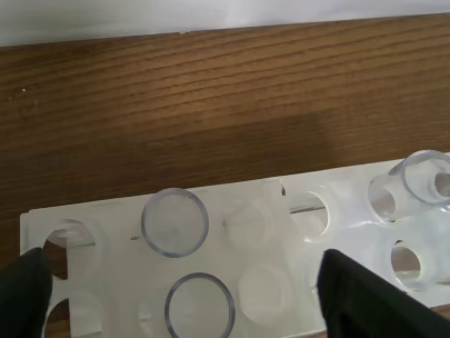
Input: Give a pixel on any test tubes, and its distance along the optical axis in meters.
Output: column 172, row 219, 0.13m
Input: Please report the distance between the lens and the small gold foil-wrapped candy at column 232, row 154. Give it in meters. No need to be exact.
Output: Not in frame.
